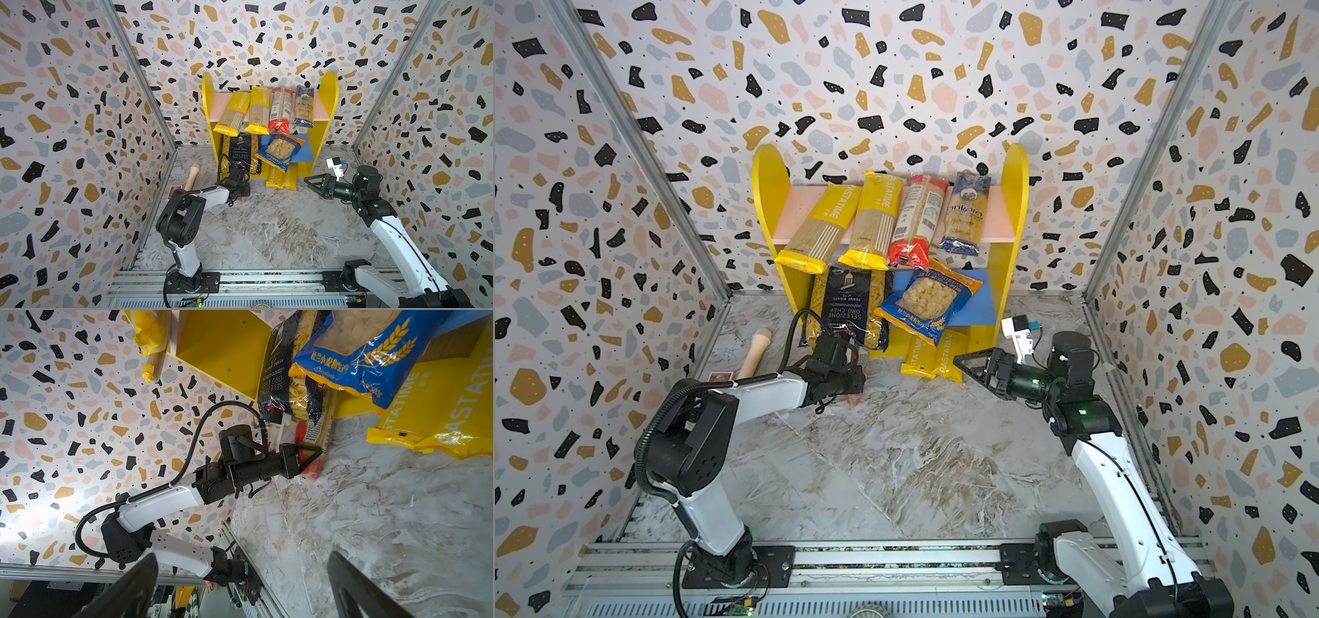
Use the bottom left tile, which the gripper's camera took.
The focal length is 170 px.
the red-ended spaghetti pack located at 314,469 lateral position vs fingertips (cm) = right by 17.7
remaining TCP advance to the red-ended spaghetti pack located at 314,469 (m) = 0.296
